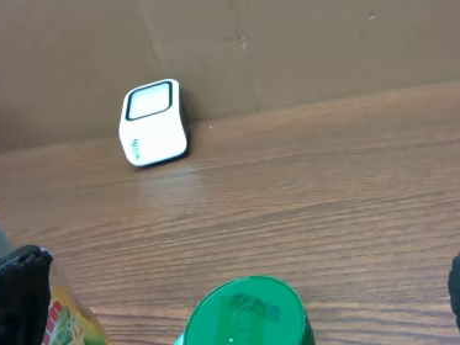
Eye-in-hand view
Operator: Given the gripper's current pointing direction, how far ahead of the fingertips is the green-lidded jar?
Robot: Around 7.7 cm
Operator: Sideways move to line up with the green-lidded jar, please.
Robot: Left 0.5 cm
